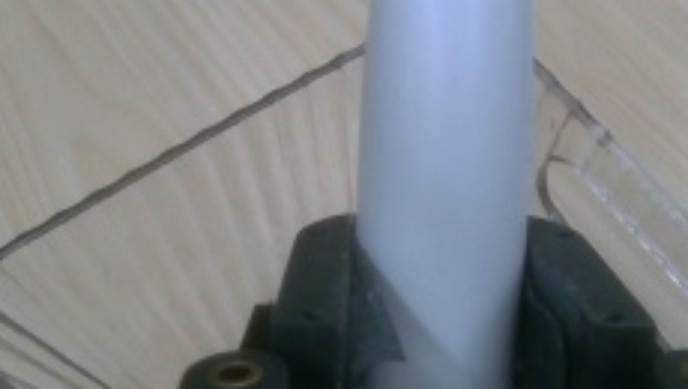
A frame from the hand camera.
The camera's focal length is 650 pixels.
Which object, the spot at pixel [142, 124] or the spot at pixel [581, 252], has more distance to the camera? the spot at pixel [142, 124]
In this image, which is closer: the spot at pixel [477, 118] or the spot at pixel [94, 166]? the spot at pixel [477, 118]
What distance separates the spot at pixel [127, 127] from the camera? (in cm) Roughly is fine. 24 centimeters
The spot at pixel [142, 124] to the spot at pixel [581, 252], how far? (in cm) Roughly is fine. 19 centimeters
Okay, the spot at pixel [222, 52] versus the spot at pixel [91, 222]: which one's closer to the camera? the spot at pixel [91, 222]
